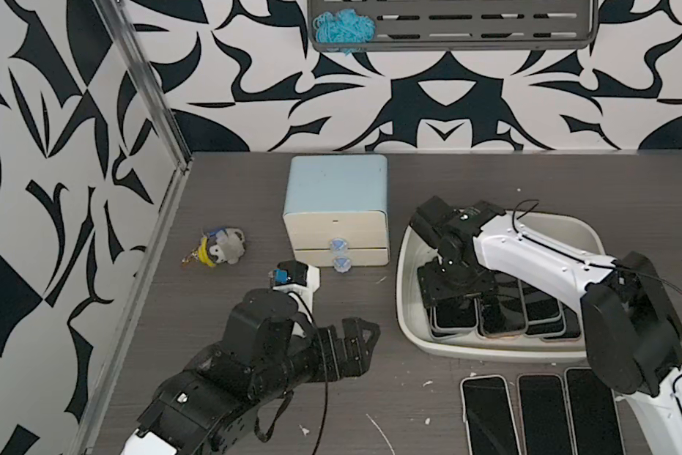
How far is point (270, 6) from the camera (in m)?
0.996
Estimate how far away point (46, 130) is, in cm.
83.4
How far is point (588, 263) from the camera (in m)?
0.610
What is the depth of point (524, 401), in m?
0.876
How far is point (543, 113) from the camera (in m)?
1.190
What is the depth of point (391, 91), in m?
1.145
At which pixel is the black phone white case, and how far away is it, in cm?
(544, 412), 86.2 cm
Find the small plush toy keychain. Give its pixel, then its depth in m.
(223, 244), 1.014 m
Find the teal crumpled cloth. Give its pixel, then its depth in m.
(345, 26), 0.922 m
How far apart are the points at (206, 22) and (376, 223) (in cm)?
49.2
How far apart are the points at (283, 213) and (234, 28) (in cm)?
37.5
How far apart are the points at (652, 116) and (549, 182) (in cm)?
25.4
